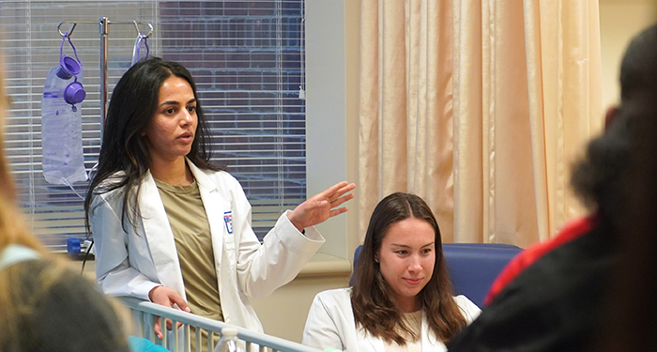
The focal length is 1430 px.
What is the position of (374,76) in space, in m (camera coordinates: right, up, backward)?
(0.19, 0.41, -5.92)

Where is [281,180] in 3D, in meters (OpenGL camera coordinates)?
(-0.23, -0.02, -6.84)

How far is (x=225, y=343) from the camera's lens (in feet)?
8.18

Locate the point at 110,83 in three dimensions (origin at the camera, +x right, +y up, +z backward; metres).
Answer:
(-0.99, 0.42, -6.52)

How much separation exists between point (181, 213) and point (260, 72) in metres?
2.88

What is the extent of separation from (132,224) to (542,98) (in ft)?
5.10

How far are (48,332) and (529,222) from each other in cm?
391

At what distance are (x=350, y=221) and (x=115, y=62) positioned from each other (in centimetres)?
132

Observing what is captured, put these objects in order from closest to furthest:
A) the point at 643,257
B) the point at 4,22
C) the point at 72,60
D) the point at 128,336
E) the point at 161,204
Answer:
the point at 643,257, the point at 128,336, the point at 161,204, the point at 72,60, the point at 4,22

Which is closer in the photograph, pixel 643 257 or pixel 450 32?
pixel 643 257

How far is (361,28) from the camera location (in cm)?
592

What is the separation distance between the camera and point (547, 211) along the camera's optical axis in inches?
183

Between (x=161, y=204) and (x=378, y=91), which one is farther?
(x=378, y=91)

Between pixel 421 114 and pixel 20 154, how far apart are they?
2.03m

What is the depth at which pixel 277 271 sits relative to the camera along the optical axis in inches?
154

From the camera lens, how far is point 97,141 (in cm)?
654

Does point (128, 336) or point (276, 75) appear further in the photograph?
point (276, 75)

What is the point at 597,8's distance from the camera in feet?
15.1

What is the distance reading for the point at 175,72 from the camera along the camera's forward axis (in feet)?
13.5

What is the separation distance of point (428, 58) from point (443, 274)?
127 centimetres

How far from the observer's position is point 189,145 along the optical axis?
4012 mm

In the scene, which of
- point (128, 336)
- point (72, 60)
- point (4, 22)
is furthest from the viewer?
point (4, 22)

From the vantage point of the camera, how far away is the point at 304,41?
682cm
